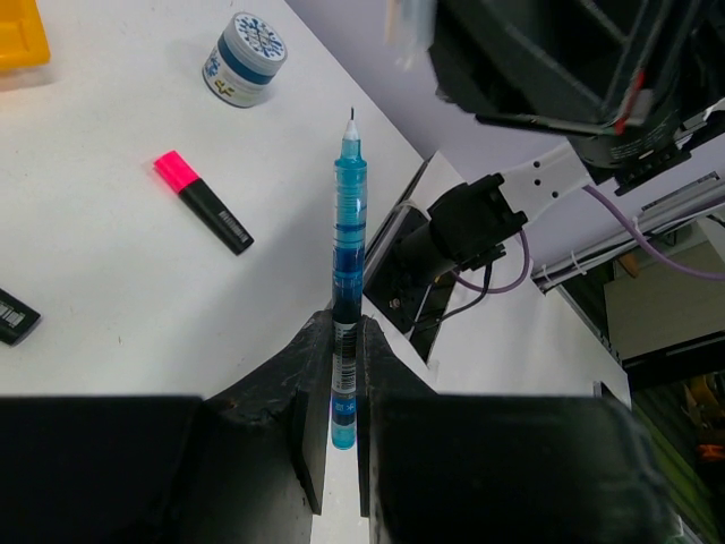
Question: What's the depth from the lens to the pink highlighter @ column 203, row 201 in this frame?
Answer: Roughly 38.3 cm.

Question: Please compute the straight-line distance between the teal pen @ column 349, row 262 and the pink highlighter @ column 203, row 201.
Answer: About 29.0 cm.

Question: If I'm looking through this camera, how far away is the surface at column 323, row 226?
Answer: The surface at column 323, row 226 sits about 49.5 cm away.

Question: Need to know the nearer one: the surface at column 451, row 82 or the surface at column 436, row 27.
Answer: The surface at column 436, row 27 is closer.

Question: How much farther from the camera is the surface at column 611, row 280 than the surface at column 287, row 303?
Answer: About 359.9 cm further away.

